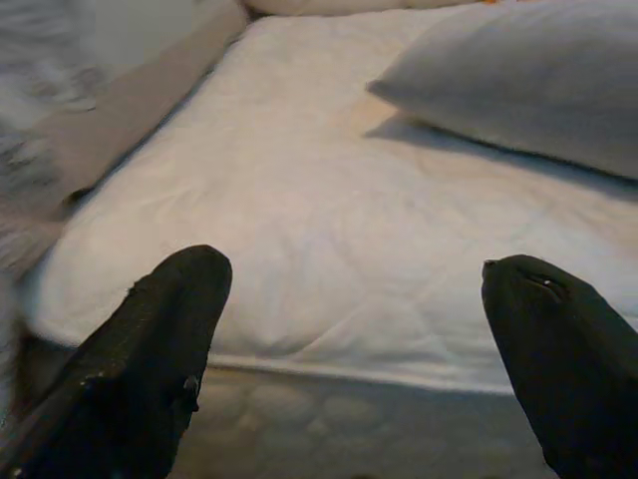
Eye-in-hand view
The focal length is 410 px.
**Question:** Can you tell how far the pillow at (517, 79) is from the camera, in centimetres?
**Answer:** 39.0 centimetres

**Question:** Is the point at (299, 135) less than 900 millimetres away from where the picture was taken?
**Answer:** Yes

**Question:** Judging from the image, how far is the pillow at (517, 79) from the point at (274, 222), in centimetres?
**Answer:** 27.4 centimetres

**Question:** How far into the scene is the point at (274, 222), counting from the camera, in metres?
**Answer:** 0.419 metres

